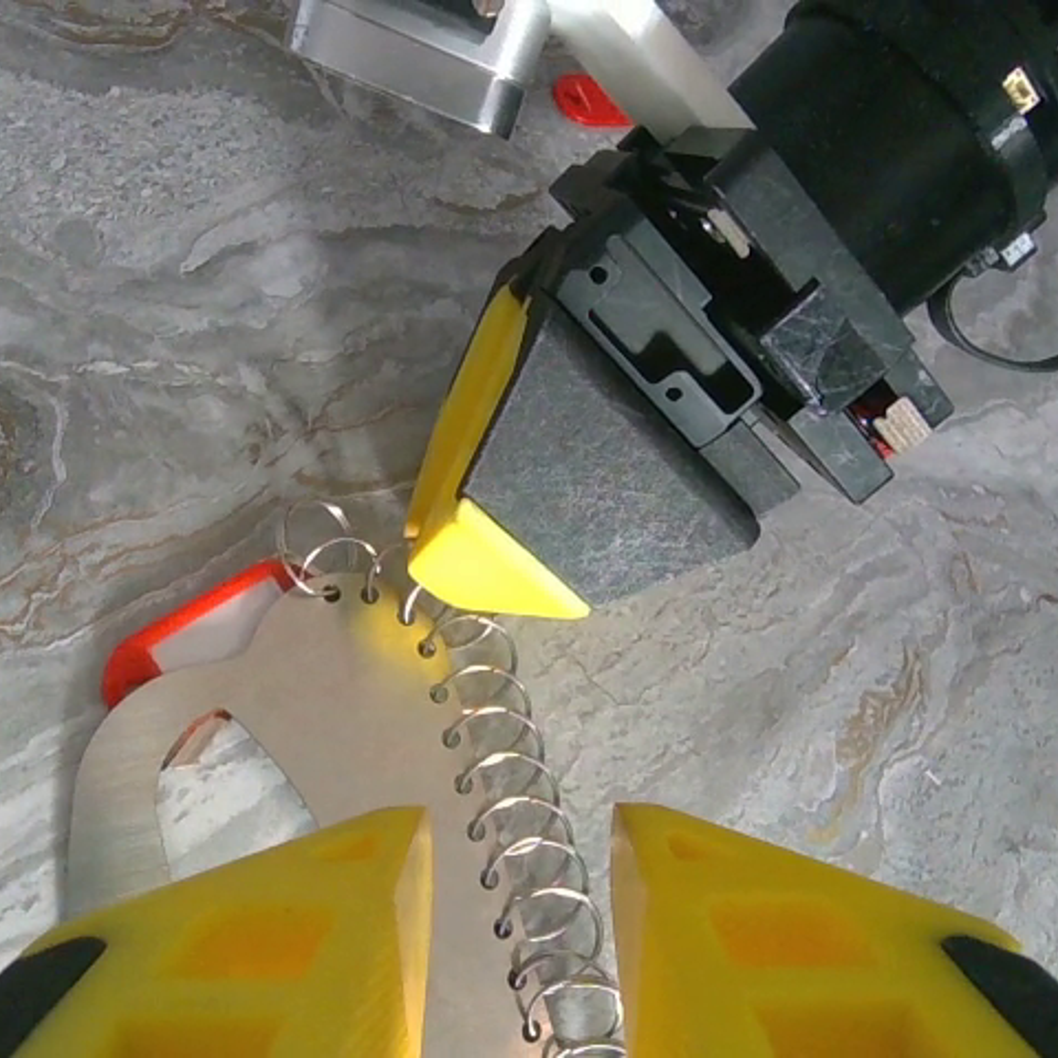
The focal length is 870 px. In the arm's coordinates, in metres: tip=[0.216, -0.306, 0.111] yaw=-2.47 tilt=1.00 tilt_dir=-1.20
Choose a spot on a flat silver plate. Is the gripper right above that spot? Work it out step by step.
Flat silver plate: at (307, 739)
Spot straight below the gripper: (321, 912)
Offset right in the picture ≈ -0.007 m
Offset up in the picture ≈ 0.032 m
Picture right, in the arm's axes = (cos(yaw), sin(yaw)) = (cos(-2.47), sin(-2.47)) = (-0.783, -0.622)
Picture up, in the arm's axes = (-sin(yaw), cos(yaw)) = (0.622, -0.783)
Move = offset right · picture right + offset up · picture up = -0.007 · (-0.783, -0.622) + 0.032 · (0.622, -0.783) = (0.025, -0.021) m
Goal = tip + move = (0.216, -0.306) + (0.025, -0.021) = (0.241, -0.327) m
Length of the move = √(0.025² + (-0.021)²) = 0.033 m
Lined up (within 0.02 m)? 0.033 ≥ 0.02, so no
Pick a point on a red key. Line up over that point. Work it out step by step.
Red key: at (170, 642)
Spot straight below the gripper: (321, 912)
Offset right in the picture ≈ -0.037 m
Offset up in the picture ≈ 0.048 m
Picture right, in the arm's axes = (cos(yaw), sin(yaw)) = (cos(-2.47), sin(-2.47)) = (-0.783, -0.622)
Picture up, in the arm's axes = (-sin(yaw), cos(yaw)) = (0.622, -0.783)
Move = offset right · picture right + offset up · picture up = -0.037 · (-0.783, -0.622) + 0.048 · (0.622, -0.783) = (0.059, -0.015) m
Goal = tip + move = (0.216, -0.306) + (0.059, -0.015) = (0.275, -0.321) m
Length of the move = √(0.059² + (-0.015)²) = 0.061 m
Already lined up (within 0.02 m)? 0.061 ≥ 0.02, so no
